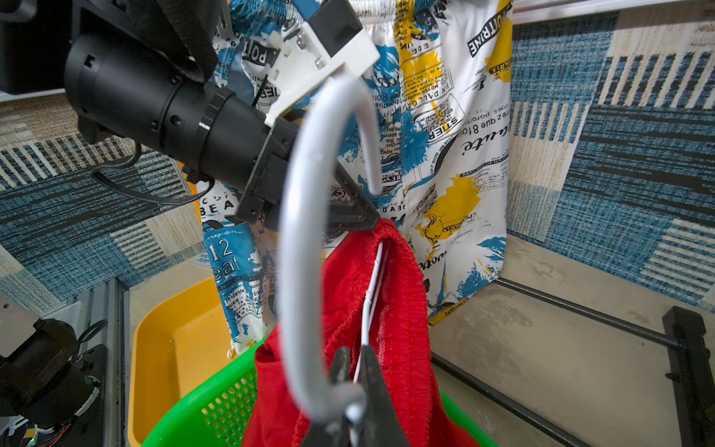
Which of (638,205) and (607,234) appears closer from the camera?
(638,205)

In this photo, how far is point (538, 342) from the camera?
36.2 cm

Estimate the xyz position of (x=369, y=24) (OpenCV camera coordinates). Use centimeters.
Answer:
(1.8, -19.9, 27.3)

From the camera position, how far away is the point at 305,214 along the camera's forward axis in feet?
0.16

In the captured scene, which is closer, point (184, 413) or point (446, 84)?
point (184, 413)

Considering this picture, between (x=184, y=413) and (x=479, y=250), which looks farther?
(x=479, y=250)

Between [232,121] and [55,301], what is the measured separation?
753 mm

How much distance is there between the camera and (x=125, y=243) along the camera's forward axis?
2.018 feet

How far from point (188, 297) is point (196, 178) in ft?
1.26

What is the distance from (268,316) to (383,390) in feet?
0.96

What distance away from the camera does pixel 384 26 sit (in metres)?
0.28

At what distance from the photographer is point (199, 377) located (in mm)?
393

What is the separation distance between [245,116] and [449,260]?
419mm

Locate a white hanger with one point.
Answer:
[301, 239]

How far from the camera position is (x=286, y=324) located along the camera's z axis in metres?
0.05

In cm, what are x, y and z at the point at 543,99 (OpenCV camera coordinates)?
(33.5, -20.0, 44.0)

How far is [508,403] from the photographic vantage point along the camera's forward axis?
1.007ft

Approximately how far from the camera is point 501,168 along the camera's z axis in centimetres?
41.8
